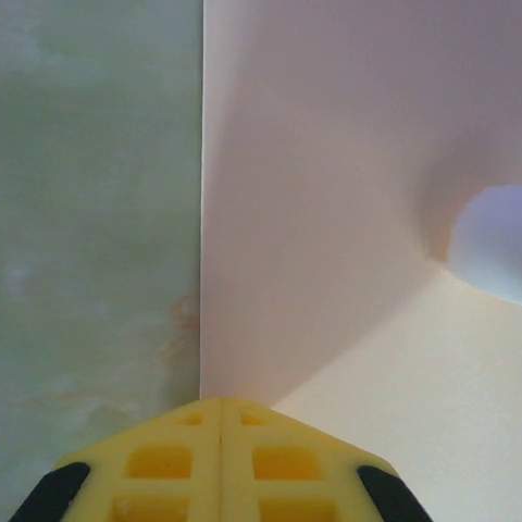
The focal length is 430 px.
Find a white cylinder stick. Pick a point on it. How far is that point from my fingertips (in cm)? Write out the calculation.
Where the fingertips would meet: at (221, 394), depth: about 9.5 cm
White cylinder stick: at (507, 239), depth: about 8.4 cm
Ahead = object depth - fingertip depth = 8.4 - 9.5 = -1.1 cm
Right of the fingertips: about 5.7 cm
Down from the fingertips: about -3.4 cm
Total distance = sqrt(ahead^2 + right^2 + down^2) = sqrt((-1.1)^2 + 5.7^2 + (-3.4)^2) = 6.7 cm
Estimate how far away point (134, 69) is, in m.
0.087
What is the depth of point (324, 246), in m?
0.100
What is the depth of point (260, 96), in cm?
9.5
